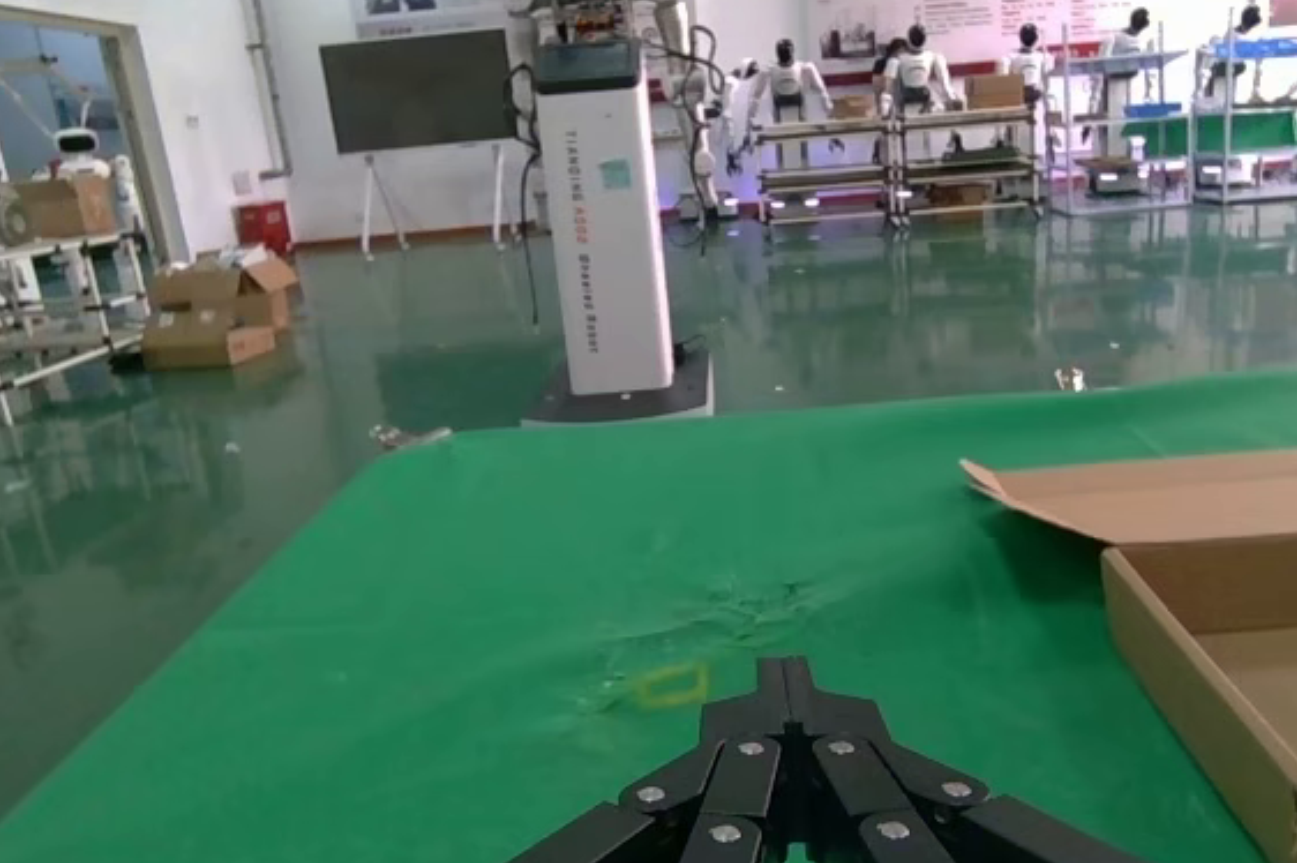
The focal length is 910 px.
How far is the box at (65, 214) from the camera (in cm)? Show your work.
Real size ≈ 30.1 cm
Endpoints: (61, 177), (68, 237)
Apparent size = √((68 − 61)² + (237 − 177)²) = 60 px
Depth = focal length × real size / apparent size = 910 × 30.1 / 60 = 456.5 cm
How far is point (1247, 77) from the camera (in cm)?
593.3
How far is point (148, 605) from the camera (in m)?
2.38
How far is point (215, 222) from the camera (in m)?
6.51
